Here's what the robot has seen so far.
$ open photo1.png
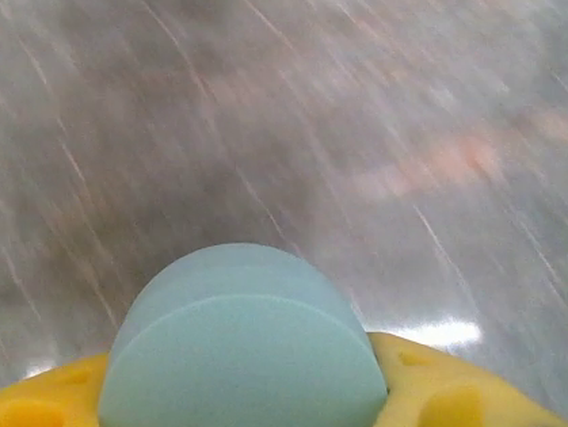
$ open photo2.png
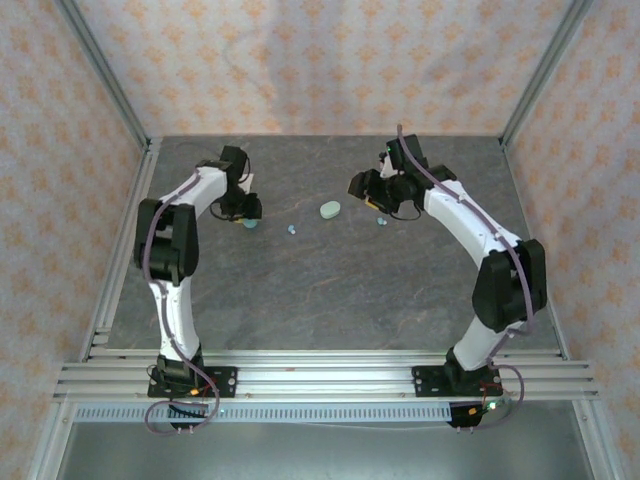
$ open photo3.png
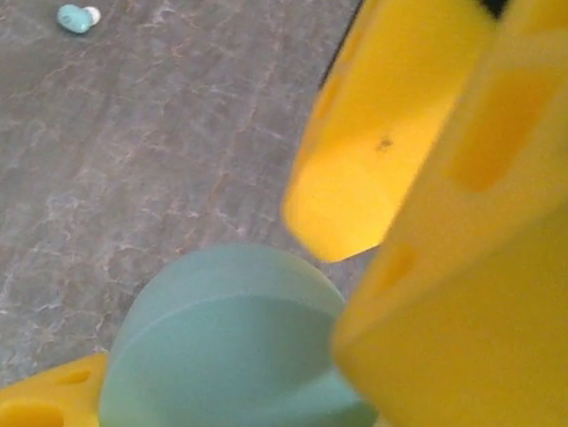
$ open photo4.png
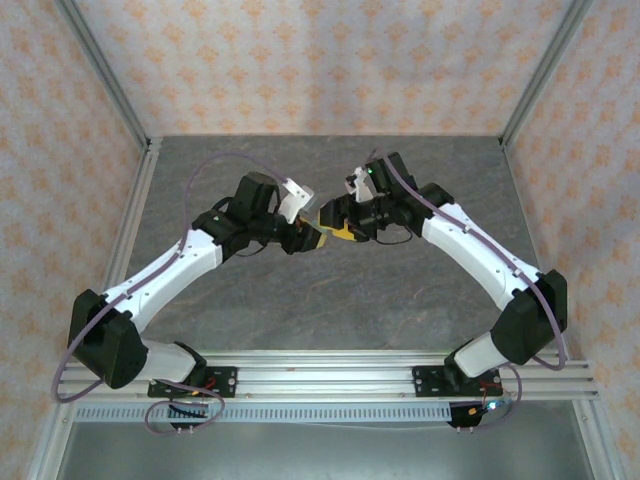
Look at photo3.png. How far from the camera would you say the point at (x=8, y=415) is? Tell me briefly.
69 mm or so.
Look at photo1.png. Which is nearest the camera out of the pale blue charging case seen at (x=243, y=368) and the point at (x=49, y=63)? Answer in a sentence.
The pale blue charging case seen at (x=243, y=368) sits closer.
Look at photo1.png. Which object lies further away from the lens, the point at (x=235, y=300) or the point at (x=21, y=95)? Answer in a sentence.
The point at (x=21, y=95) is farther.
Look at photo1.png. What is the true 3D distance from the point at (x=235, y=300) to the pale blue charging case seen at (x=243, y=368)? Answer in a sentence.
I get 8 mm.
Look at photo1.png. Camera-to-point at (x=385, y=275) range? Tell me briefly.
Looks like 122 mm.
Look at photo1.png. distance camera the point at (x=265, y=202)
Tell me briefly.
Close to 108 mm.
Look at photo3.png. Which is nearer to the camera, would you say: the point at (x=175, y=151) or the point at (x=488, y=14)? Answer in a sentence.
The nearer one is the point at (x=488, y=14).
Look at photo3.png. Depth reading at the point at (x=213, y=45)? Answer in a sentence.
It's about 379 mm away.
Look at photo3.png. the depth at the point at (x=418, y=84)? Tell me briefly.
104 mm from the camera.
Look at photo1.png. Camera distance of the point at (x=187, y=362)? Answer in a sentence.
Its depth is about 67 mm.
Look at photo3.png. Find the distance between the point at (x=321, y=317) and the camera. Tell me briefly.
70 mm from the camera.
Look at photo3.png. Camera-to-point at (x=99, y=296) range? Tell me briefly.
Estimated at 287 mm.
